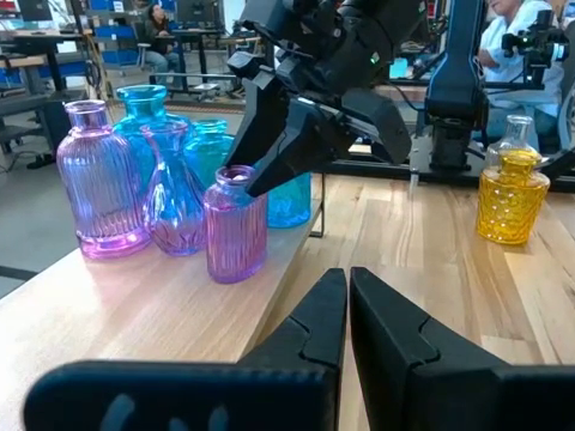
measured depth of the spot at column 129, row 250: 14.1 inches.
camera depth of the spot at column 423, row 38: 12.9 inches.
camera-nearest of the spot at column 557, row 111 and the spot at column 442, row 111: The spot at column 442, row 111.
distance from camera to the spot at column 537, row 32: 54.8 inches.
